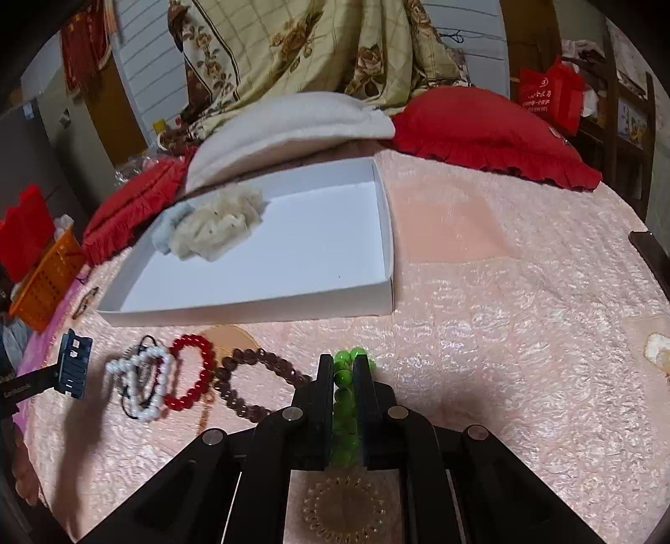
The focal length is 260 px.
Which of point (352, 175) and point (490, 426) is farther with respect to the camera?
point (352, 175)

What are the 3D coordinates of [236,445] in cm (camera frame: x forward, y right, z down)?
(6.3, -3.0, 4.4)

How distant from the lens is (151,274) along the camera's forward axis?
27.9 cm

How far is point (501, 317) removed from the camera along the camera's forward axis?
0.151m

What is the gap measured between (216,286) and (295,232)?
96mm

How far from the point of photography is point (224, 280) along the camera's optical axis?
23.0 centimetres

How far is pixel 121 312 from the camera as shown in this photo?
0.653ft

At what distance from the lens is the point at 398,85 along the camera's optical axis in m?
0.657

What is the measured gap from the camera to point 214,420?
0.145m

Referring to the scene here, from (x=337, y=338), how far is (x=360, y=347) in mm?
19

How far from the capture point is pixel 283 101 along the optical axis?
366 millimetres

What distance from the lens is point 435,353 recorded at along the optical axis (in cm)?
14.8

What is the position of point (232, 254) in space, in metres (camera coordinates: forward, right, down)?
(0.255, -0.111, -0.045)

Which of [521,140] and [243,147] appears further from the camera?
[243,147]

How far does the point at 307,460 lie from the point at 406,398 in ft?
0.286

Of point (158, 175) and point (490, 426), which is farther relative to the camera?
point (158, 175)

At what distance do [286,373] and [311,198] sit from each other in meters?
0.220
